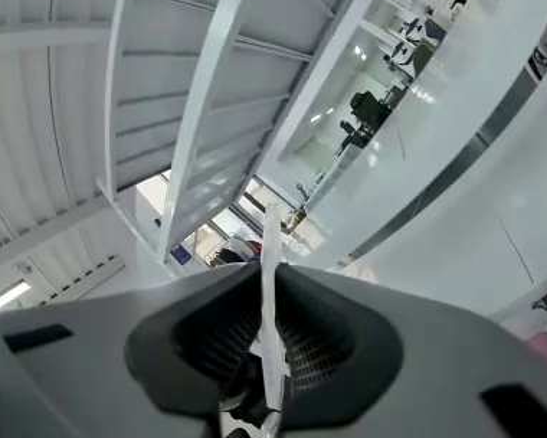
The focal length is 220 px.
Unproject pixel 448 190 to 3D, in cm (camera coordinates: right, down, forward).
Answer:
(72.1, -7.8, 76.5)

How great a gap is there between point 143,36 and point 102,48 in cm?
113.4

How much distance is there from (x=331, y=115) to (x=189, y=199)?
571.7cm

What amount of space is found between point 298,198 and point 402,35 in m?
5.114

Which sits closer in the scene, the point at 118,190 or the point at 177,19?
the point at 177,19

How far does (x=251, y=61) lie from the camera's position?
0.460m

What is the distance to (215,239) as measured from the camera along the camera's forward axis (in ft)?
16.495

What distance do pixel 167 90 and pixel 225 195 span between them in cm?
60.9

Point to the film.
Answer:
[264, 241]

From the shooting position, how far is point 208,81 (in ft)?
1.173

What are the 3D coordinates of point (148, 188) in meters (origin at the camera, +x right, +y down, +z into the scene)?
(-2.766, -0.584, 4.425)

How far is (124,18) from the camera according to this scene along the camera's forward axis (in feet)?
1.223

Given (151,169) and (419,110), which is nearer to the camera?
(419,110)

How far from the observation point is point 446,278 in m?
0.540

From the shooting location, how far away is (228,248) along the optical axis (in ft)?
15.464

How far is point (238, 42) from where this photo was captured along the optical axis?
0.343m

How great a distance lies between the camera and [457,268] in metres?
0.524
